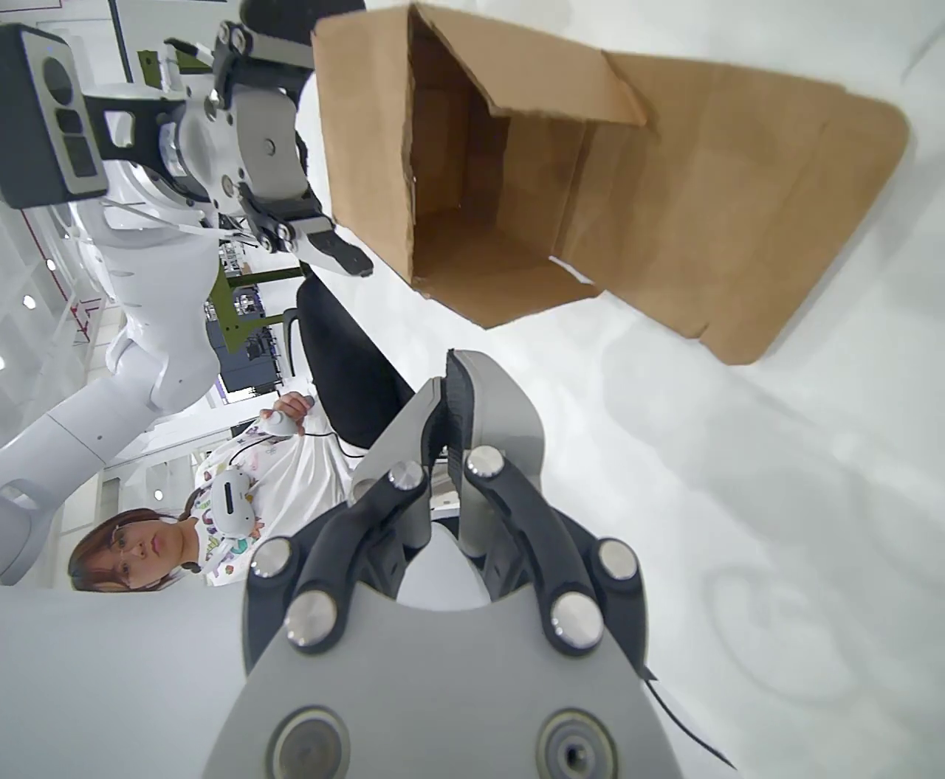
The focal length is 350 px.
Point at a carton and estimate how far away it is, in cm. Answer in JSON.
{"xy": [517, 170], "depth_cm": 17.4}
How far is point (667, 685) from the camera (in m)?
0.200
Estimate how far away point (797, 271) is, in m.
0.097
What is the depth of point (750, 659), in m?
0.147
